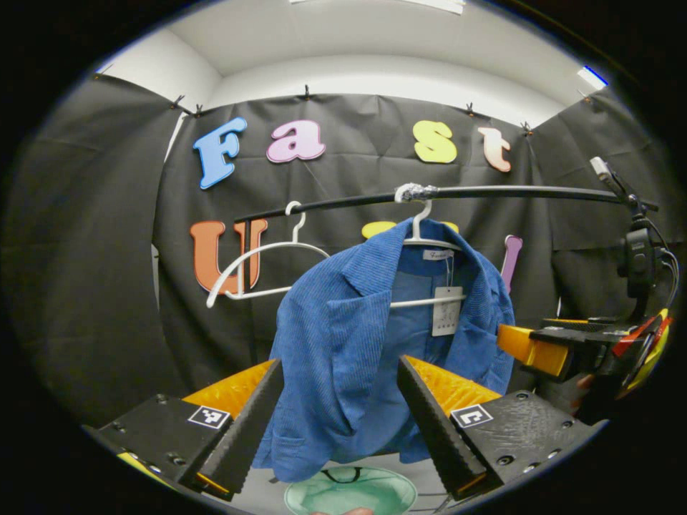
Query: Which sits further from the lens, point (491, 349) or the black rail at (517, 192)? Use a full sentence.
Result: Of the black rail at (517, 192) and point (491, 349), the more distant from the viewpoint is point (491, 349).
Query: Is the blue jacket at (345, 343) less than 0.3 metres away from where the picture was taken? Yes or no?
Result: yes
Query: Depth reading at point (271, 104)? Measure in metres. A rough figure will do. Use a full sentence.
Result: From where the picture was taken, point (271, 104) is about 0.72 metres away.
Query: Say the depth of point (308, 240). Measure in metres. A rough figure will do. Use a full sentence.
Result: The z-distance from the camera to point (308, 240) is 0.70 metres.
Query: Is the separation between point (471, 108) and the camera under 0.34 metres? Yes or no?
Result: no
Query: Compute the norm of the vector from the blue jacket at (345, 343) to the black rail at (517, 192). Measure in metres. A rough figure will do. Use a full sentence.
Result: A string stretched from the blue jacket at (345, 343) to the black rail at (517, 192) would measure 0.30 metres.
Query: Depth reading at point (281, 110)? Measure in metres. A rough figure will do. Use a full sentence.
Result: Seen from the camera, point (281, 110) lies at a depth of 0.72 metres.
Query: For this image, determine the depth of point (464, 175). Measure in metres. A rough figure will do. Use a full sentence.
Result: Looking through the camera, point (464, 175) is about 0.72 metres away.
